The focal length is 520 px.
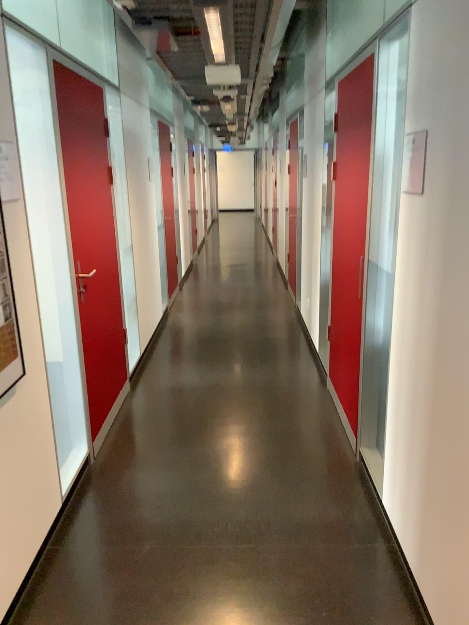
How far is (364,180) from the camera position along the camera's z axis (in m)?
2.74

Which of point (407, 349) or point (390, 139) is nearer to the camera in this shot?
point (407, 349)

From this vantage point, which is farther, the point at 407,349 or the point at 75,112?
the point at 75,112

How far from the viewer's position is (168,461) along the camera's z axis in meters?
2.92

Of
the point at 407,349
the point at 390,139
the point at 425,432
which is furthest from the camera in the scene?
the point at 390,139

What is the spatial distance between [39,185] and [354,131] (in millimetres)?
1658

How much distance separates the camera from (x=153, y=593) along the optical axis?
1978 mm

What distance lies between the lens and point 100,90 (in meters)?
3.22

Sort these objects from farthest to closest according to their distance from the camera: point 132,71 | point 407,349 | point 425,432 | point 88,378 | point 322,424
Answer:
point 132,71 → point 322,424 → point 88,378 → point 407,349 → point 425,432

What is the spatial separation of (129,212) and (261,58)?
1611mm

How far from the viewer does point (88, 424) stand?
9.58 feet

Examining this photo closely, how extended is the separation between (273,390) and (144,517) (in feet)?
5.18

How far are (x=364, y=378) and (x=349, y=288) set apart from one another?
0.55 metres

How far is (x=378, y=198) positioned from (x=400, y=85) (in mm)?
567

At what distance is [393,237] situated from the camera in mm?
2414

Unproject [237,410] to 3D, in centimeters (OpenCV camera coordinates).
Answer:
(2, 71, 353)

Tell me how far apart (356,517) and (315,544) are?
27 cm

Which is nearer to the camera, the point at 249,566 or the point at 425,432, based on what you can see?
the point at 425,432

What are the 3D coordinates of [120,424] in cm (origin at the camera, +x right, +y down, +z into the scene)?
(-75, 78, 341)

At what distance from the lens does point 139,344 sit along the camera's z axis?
14.5 feet

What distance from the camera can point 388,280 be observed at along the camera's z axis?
245 cm

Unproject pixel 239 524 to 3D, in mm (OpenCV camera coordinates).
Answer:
(27, 1016, 2402)

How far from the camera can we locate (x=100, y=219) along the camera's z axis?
320 centimetres
